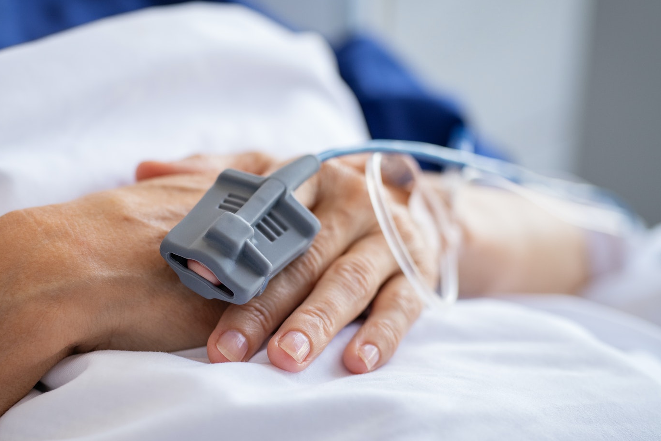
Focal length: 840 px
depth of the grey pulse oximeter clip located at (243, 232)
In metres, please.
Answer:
0.251
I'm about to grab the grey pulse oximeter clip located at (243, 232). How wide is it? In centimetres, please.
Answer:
3.3
